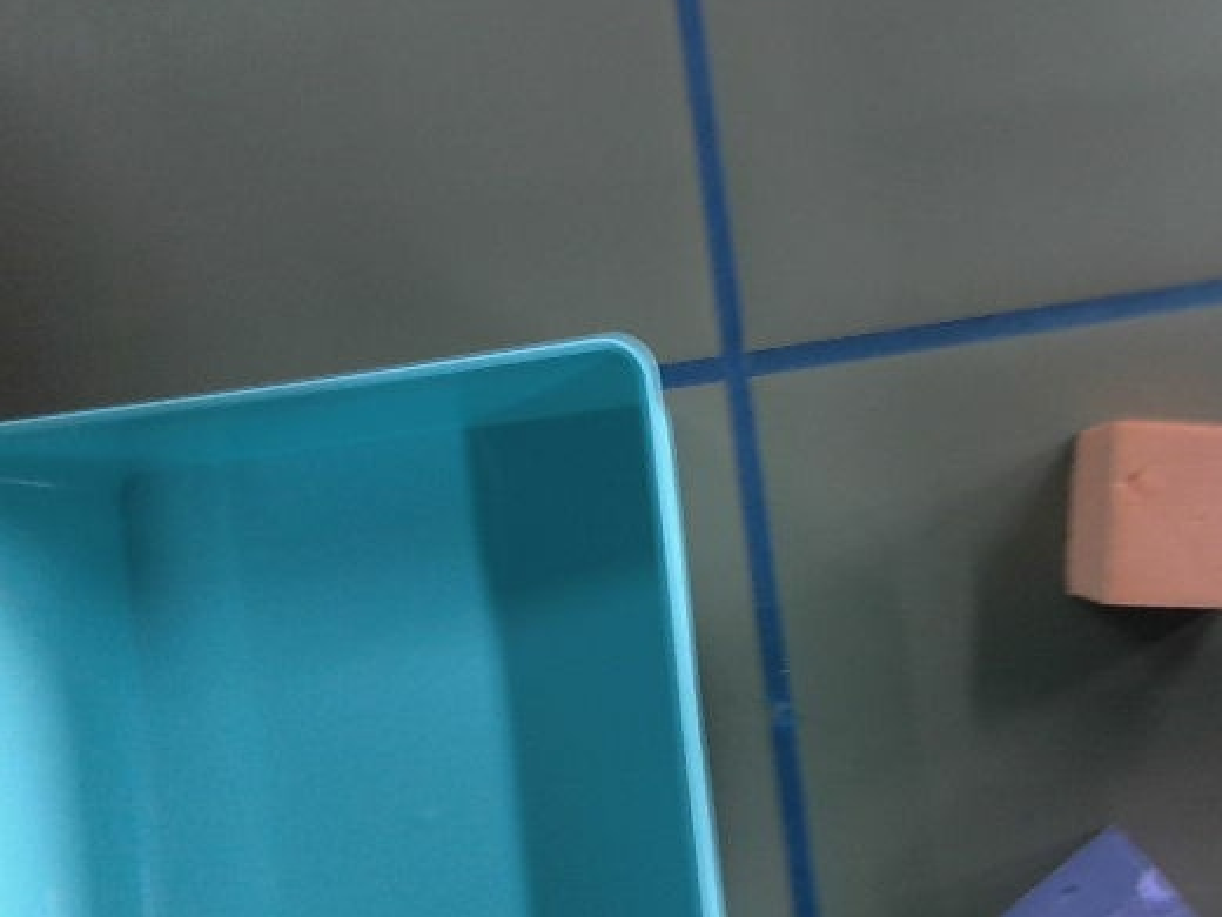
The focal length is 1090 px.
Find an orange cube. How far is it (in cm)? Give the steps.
Position in the image: (1187, 513)
Edges: (1184, 605), (1192, 424)
Apparent size = √((1192 − 1184)² + (605 − 424)²) = 181 px
True size ≈ 6.0 cm
Distance from the camera = focal length × true size ÷ apparent size = 1090 × 6.0 ÷ 181 = 36.1 cm
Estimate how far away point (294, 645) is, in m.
0.432
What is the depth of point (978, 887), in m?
0.421
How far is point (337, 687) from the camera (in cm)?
43.1
